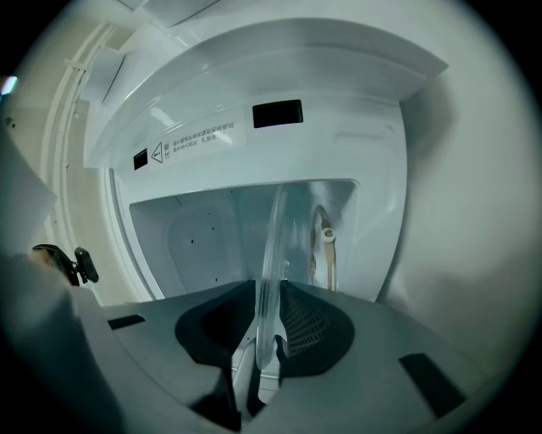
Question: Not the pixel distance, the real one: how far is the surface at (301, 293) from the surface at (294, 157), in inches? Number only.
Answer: 3.3

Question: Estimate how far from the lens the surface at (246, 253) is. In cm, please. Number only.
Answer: 36.2

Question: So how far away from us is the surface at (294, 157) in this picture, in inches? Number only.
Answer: 2.1

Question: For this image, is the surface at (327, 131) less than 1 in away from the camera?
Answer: no

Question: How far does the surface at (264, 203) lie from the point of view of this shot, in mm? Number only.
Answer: 317

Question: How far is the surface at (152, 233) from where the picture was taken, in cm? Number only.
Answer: 11.1

